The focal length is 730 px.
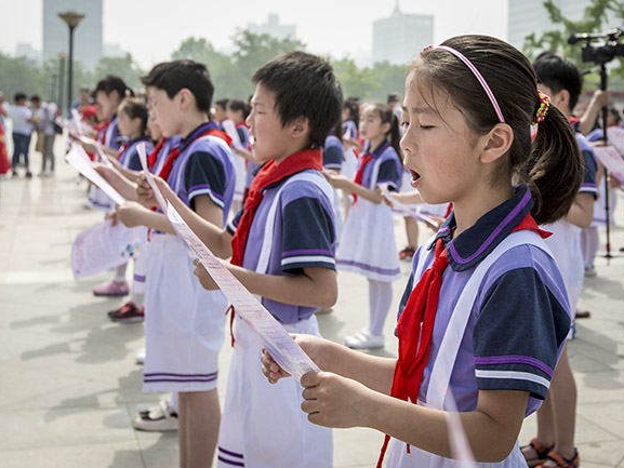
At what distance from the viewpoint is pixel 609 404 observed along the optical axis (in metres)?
4.29

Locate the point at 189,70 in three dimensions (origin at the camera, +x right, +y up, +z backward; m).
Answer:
(-0.54, 0.72, -3.20)

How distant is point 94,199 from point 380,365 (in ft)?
23.7

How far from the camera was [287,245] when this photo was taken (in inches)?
88.2

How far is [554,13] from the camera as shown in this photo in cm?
3207

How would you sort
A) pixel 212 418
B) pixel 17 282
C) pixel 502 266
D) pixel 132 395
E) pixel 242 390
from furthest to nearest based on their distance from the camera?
1. pixel 17 282
2. pixel 132 395
3. pixel 212 418
4. pixel 242 390
5. pixel 502 266

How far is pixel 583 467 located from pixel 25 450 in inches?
107

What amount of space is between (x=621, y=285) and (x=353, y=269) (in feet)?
10.6

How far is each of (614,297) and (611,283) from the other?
0.67 meters

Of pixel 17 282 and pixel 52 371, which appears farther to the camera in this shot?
pixel 17 282

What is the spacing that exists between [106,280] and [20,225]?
402 centimetres

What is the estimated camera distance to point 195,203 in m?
3.01

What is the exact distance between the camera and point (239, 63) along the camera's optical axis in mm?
73495

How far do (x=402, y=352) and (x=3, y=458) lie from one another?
2740mm

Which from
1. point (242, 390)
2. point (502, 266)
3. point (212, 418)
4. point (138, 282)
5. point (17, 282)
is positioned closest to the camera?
point (502, 266)

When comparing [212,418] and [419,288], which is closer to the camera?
[419,288]

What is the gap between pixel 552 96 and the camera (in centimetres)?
354

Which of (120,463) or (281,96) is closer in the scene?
(281,96)

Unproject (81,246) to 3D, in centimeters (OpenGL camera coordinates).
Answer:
(-110, -6, -348)

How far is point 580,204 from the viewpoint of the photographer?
137 inches

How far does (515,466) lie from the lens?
4.97 ft

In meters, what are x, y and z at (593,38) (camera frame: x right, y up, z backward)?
(2.05, 1.43, -5.32)

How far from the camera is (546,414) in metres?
3.39
